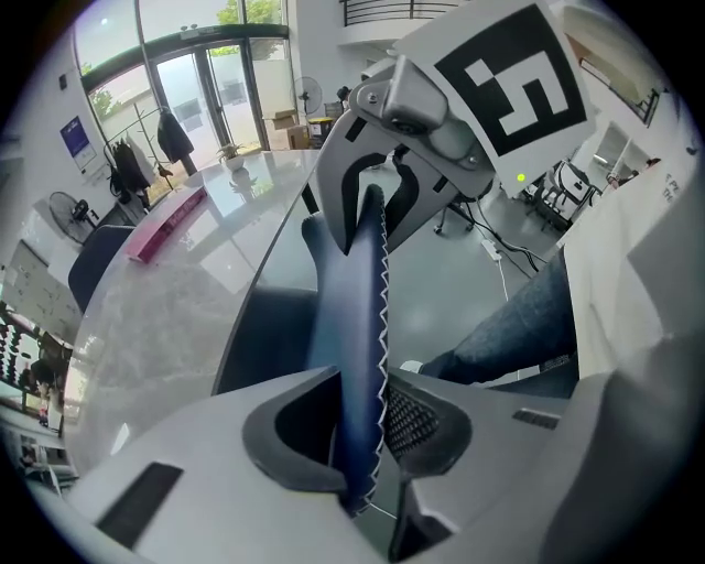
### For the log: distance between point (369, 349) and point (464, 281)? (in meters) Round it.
Best guess: 1.29 meters.

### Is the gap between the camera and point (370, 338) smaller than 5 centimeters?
no

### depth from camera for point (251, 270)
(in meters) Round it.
Estimated at 0.21 meters.

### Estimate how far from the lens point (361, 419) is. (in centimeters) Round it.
Its depth is about 7 centimeters.

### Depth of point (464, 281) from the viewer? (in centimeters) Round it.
Maybe 109 centimeters.

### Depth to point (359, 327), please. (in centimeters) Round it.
The depth is 10 centimeters.

